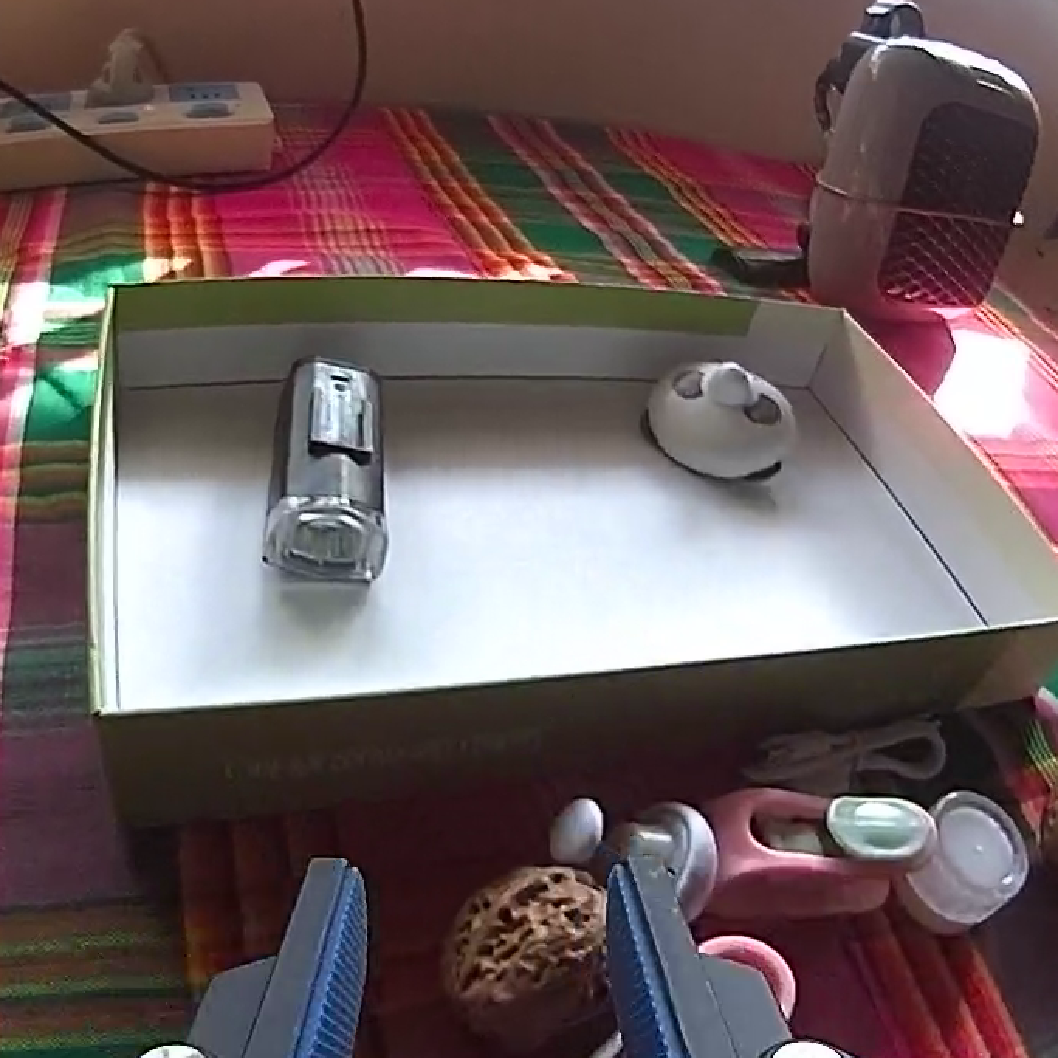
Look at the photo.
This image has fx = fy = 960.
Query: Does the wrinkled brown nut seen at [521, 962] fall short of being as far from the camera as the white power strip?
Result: Yes
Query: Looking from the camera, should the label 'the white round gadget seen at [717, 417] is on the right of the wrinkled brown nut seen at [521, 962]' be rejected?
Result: No
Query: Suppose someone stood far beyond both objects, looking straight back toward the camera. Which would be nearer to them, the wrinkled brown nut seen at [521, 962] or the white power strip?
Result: The white power strip
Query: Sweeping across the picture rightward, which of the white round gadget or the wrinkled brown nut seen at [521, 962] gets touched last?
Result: The white round gadget
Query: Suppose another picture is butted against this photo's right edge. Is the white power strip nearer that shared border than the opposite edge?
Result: No
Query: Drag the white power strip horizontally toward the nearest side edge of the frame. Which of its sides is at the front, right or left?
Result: Left
